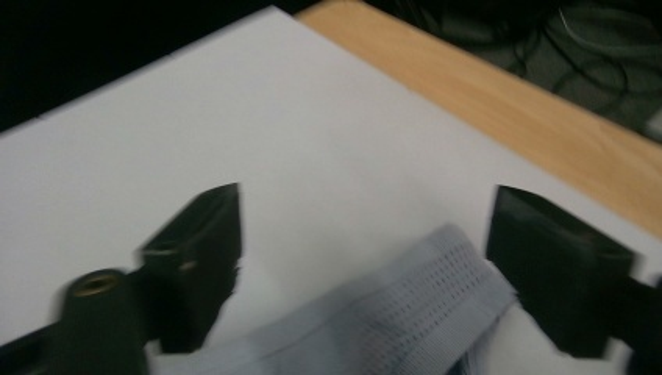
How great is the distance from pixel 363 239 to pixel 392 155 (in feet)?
0.226

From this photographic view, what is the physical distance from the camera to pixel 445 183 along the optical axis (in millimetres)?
220

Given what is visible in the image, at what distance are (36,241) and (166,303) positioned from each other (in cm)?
22.2

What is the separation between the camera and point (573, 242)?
6.4cm

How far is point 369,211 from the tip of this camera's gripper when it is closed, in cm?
10.2

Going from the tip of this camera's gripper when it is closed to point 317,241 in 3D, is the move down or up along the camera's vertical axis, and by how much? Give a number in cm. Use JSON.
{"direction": "down", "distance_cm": 2.6}

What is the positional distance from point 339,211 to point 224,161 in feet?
0.314

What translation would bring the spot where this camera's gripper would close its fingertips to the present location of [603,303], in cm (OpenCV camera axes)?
(4.1, 1.5, -5.0)

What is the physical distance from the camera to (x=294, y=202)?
221 millimetres

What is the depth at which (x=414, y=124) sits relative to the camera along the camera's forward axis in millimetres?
253

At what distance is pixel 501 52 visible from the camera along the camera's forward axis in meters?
1.329

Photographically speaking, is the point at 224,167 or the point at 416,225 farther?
the point at 224,167

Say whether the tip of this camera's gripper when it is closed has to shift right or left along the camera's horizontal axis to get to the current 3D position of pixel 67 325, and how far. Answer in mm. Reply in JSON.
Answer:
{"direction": "left", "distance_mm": 48}

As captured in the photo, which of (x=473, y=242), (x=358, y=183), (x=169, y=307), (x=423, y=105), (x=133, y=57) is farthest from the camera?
(x=133, y=57)

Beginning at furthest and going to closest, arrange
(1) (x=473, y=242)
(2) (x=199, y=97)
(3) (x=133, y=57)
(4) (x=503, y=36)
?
(4) (x=503, y=36), (3) (x=133, y=57), (2) (x=199, y=97), (1) (x=473, y=242)

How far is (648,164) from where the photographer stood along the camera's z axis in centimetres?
23.9

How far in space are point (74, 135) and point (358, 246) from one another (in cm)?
25.2

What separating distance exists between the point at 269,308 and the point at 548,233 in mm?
147

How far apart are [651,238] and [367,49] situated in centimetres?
27.3

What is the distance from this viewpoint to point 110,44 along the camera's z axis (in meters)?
0.460

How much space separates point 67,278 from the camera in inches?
7.94

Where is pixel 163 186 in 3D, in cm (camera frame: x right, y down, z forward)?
(-11.8, 0.0, 23.8)

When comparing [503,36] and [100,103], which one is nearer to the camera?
[100,103]

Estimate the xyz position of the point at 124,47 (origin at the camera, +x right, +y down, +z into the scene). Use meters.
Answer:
(-0.285, -0.192, 0.465)

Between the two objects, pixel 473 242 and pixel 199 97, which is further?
pixel 199 97

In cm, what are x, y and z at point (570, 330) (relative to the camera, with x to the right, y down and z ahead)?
(4.7, 2.8, 6.5)

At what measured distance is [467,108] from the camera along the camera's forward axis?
0.287 m
